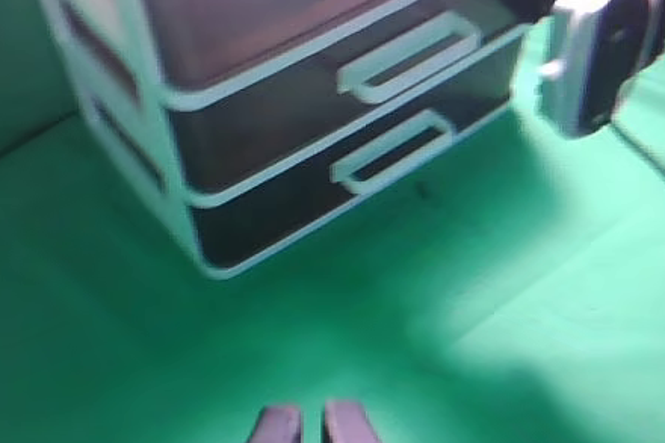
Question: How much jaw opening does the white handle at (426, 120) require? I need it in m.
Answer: 0.035m

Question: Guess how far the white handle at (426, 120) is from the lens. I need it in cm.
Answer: 58.6cm

